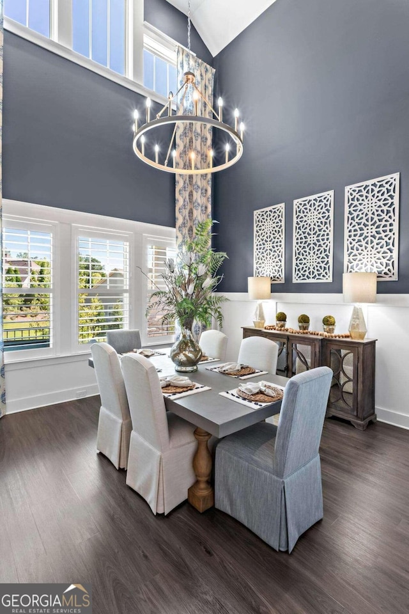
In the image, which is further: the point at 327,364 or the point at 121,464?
the point at 327,364

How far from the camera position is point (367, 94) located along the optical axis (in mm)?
3520

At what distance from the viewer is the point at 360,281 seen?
3201 mm

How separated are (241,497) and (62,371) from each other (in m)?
2.93

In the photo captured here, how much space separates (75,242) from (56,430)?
2.22 meters

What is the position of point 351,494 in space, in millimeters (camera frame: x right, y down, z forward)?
(993, 1269, 2164)

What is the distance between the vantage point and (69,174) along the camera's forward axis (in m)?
4.00

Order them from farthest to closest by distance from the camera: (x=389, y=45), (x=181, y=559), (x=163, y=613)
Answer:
1. (x=389, y=45)
2. (x=181, y=559)
3. (x=163, y=613)

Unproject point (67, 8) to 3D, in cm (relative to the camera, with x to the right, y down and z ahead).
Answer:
(-171, -371, 398)

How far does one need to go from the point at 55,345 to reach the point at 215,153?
404cm

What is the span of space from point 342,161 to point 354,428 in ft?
9.78

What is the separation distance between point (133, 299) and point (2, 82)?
9.22 ft

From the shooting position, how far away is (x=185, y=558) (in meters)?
1.65

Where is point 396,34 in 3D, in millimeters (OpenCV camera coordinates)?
(1965, -2789, 3271)

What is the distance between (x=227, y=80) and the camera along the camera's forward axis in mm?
5324

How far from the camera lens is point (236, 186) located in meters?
5.19

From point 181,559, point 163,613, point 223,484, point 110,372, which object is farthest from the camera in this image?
point 110,372

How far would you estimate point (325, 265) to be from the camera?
392 centimetres

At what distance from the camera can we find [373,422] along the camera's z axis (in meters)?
3.39

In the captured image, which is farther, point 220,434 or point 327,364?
point 327,364

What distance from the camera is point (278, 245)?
4.49 m

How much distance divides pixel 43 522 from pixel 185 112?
542cm

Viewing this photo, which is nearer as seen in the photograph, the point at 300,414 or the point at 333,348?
the point at 300,414
